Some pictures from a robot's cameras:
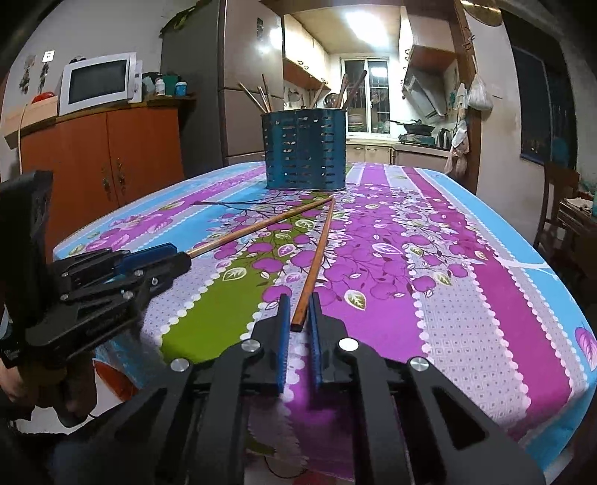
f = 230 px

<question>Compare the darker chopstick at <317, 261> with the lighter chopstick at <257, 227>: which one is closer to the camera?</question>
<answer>darker chopstick</answer>
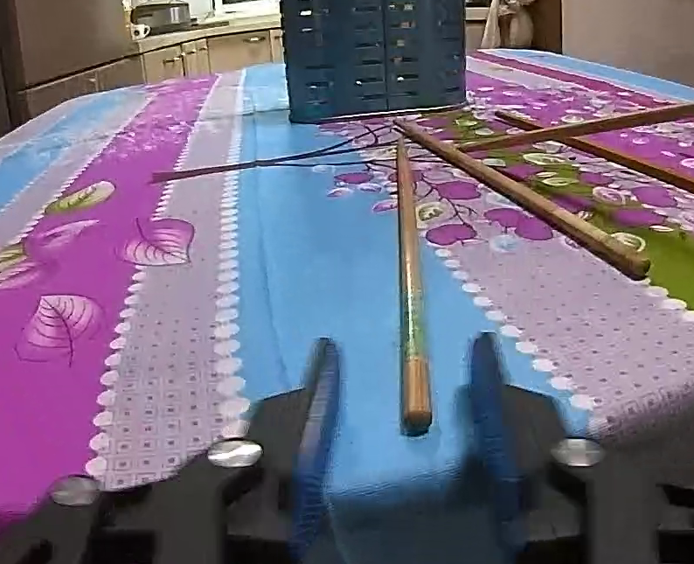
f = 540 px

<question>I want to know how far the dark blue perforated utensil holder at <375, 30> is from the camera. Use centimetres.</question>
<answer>36.3</answer>
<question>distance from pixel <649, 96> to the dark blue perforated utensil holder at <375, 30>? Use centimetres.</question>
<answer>27.8</answer>
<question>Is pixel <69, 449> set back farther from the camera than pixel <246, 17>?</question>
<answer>no</answer>
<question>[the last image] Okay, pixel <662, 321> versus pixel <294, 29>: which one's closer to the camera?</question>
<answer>pixel <662, 321></answer>
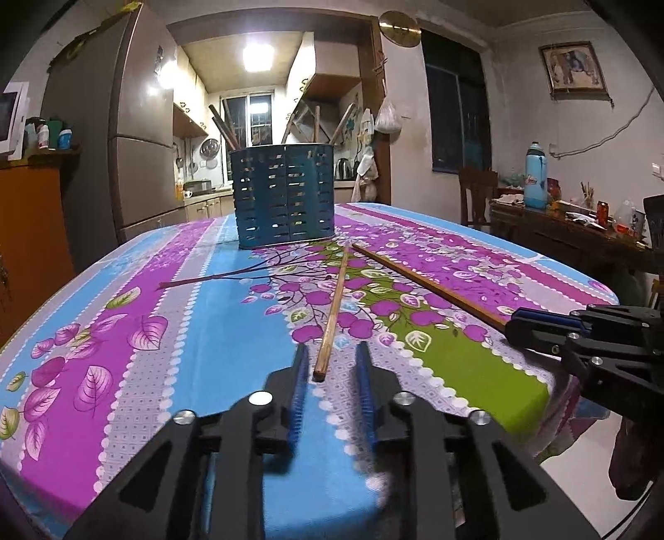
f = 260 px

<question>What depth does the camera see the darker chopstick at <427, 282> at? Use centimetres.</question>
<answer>21.3</answer>
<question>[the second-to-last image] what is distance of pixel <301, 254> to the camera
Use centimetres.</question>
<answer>20.3</answer>
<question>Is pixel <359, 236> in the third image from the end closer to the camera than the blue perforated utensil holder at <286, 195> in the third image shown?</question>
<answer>yes</answer>
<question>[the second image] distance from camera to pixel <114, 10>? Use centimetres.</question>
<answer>115.5</answer>
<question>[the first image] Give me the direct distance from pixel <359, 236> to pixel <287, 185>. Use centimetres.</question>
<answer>21.6</answer>
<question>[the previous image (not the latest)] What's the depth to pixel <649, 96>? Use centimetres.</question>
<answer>43.2</answer>
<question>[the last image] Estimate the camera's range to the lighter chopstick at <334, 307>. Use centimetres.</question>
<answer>17.9</answer>
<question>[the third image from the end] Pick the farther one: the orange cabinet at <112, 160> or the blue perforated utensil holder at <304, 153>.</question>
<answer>orange cabinet</answer>
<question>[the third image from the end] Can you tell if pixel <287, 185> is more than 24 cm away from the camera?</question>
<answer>yes</answer>
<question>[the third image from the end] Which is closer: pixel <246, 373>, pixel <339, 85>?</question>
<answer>pixel <246, 373></answer>
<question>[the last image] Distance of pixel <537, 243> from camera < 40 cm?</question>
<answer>no</answer>
